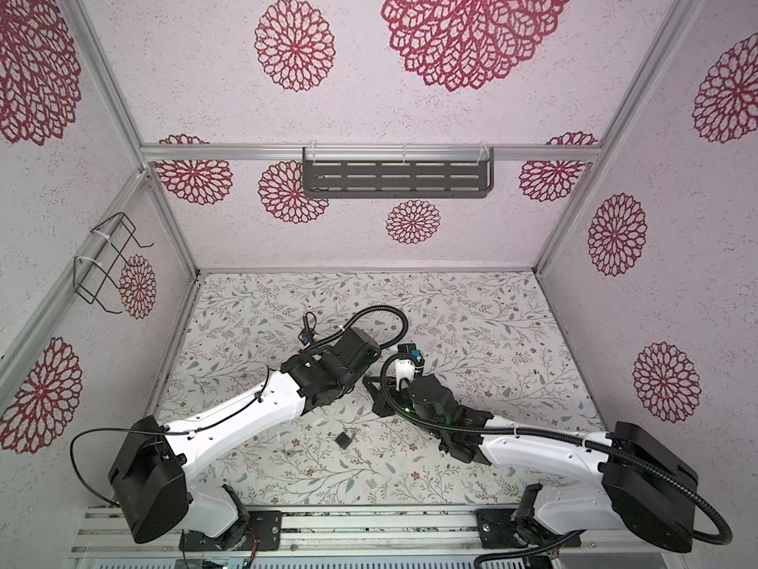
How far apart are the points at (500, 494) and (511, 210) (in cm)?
78.4
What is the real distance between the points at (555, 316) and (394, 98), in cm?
82.4
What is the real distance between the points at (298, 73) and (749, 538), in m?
1.230
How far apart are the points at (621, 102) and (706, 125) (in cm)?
21.5
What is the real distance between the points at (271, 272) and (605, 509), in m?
1.030
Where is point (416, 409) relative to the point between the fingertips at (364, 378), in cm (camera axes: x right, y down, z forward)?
8.2, 1.9, -17.0
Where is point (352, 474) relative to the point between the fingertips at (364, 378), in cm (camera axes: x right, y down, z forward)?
-2.7, 22.1, 2.5
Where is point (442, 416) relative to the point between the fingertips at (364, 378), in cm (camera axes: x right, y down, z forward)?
12.3, 2.4, -19.1
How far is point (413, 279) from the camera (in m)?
1.227
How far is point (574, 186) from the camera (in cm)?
104.7
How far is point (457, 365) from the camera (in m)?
1.007
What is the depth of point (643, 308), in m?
0.851
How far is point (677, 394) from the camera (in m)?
0.766
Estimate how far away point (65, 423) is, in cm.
72.4
